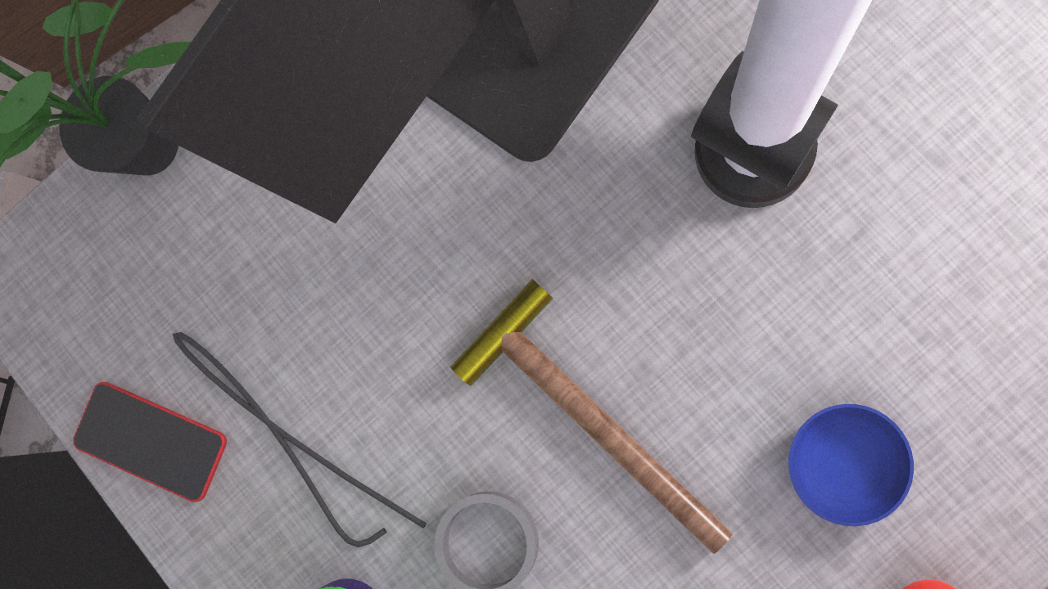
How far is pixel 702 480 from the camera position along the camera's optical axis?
0.92 meters

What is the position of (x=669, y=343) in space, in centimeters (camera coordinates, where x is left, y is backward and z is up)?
(-13.2, -93.5, -4.4)

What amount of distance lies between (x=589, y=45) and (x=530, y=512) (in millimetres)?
435

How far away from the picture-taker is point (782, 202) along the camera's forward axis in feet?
3.06

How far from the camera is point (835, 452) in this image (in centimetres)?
90.2

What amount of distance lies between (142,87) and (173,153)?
894mm

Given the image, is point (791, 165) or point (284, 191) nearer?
point (284, 191)

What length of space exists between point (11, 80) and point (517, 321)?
1.36 m

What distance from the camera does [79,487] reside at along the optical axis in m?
1.68

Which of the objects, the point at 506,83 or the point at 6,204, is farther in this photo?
the point at 6,204

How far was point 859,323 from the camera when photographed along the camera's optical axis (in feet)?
3.00

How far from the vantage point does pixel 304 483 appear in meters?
0.97

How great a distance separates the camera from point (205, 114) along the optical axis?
0.58 meters

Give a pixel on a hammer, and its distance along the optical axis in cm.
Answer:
(583, 410), 91.5 cm

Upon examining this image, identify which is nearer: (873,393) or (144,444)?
(873,393)

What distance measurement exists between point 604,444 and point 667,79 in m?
0.34

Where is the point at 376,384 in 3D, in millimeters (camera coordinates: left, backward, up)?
(139, -970, -85)

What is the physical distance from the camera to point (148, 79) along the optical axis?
5.952ft
